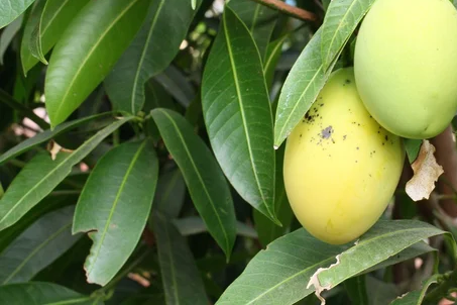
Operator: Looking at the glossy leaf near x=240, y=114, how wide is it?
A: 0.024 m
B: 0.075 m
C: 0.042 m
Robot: C: 0.042 m
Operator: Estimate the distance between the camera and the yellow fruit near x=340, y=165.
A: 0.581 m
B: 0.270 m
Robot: A: 0.581 m
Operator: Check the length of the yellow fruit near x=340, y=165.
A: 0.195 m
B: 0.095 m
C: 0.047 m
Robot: B: 0.095 m
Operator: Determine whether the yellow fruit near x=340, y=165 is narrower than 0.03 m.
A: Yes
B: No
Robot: B: No
